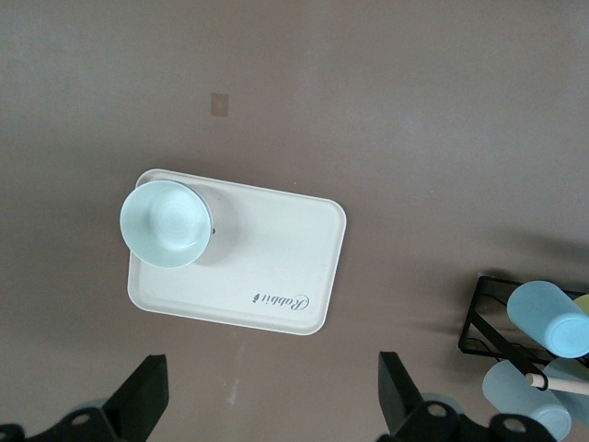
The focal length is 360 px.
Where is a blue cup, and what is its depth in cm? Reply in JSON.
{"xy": [540, 308], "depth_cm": 43.7}
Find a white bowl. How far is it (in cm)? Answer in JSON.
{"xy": [167, 220], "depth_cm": 51.1}
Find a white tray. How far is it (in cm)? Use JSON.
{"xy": [262, 275], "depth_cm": 54.9}
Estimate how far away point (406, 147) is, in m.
0.51
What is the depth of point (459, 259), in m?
0.55
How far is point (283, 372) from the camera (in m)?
0.59
